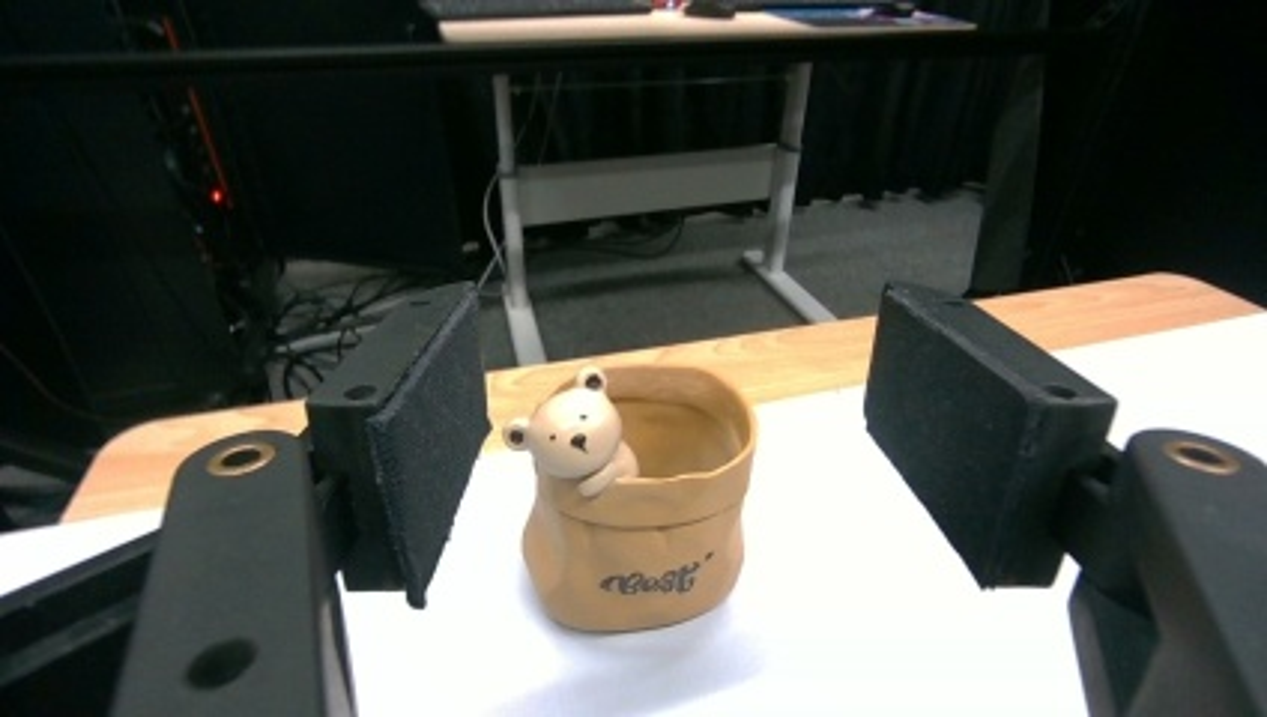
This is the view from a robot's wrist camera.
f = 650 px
The estimated width of the tan pot is 2.8 inches.
